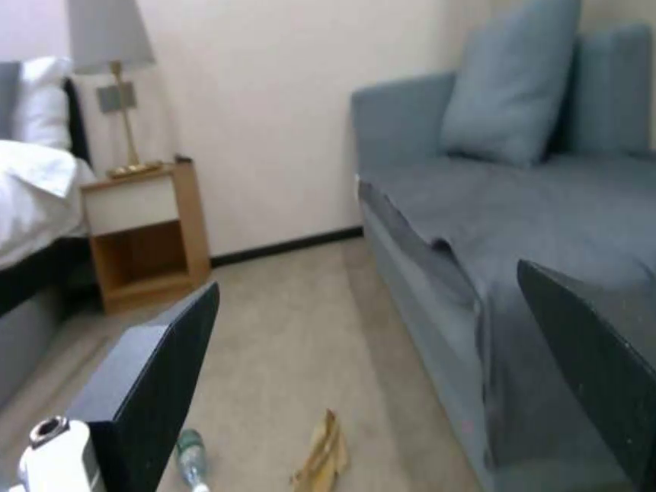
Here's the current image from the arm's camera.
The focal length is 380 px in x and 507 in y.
distance from camera to the bottle located at x=192, y=464? I need it in feet. 2.5ft
Is the bag located at x=320, y=464 or is the spot at pixel x=287, y=28 the farther one from the camera? The spot at pixel x=287, y=28
Give the 3D distance separating the bag located at x=320, y=464 and the spot at pixel x=4, y=170. I need it in feet. 4.3ft
Can you tell me whether the spot at pixel x=179, y=87 or the spot at pixel x=90, y=7 is closer to the camera? The spot at pixel x=90, y=7
